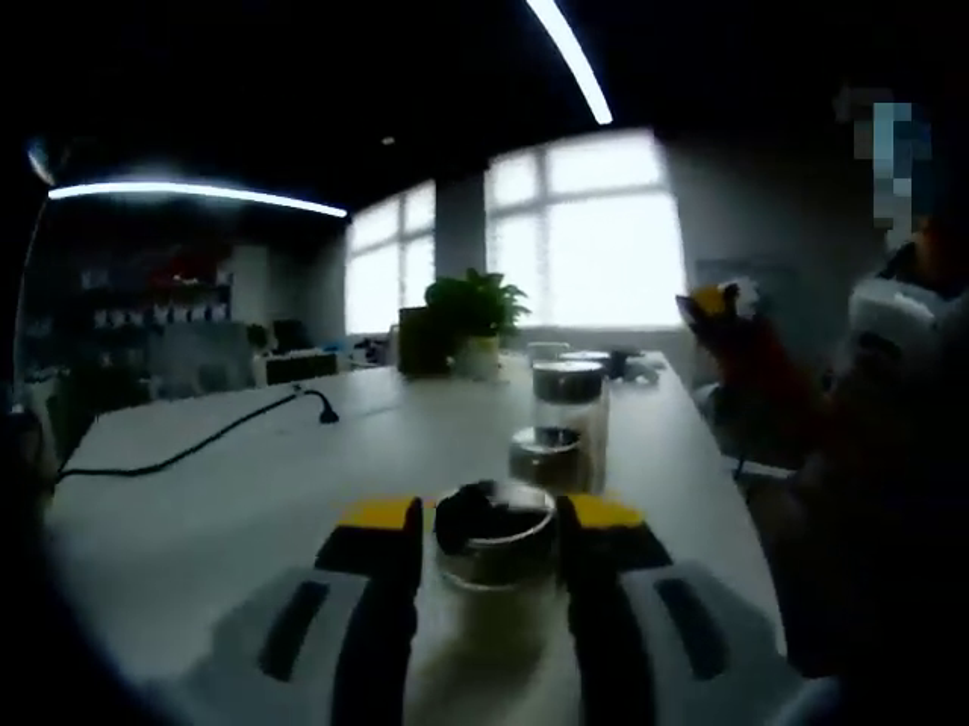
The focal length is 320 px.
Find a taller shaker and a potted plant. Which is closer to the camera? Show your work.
Taller shaker: pixel (567, 386), depth ≈ 22.5 cm
Potted plant: pixel (476, 309), depth ≈ 109.0 cm
Comparison: 22.5 < 109.0
Answer: taller shaker
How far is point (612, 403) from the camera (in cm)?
63.5
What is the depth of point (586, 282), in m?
2.578
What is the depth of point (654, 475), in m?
0.289
